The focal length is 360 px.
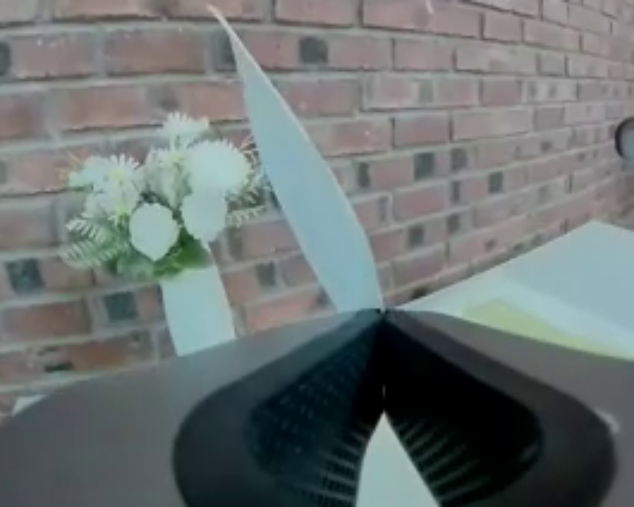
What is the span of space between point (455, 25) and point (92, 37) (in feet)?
1.65

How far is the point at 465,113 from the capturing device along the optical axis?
531 millimetres

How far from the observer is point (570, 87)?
626 mm

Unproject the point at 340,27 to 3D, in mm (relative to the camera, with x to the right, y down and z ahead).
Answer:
(22, -285, 399)

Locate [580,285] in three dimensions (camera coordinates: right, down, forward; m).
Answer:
(0.478, 0.088, 0.580)

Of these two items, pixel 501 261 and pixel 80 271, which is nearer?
pixel 80 271

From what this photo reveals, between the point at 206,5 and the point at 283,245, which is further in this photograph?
the point at 283,245

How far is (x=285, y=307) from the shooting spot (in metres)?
0.54

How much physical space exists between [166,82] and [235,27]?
10.0 cm

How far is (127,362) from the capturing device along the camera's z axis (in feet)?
1.56

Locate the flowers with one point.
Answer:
(161,204)

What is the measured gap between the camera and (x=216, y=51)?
1.190ft

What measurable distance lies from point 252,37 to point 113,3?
0.516 feet

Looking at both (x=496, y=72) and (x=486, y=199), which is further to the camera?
(x=486, y=199)

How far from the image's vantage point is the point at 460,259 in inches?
25.77

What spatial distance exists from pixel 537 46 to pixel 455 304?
0.53 meters

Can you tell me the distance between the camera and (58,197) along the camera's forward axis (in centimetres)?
36.8

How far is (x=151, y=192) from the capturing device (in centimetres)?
33.6
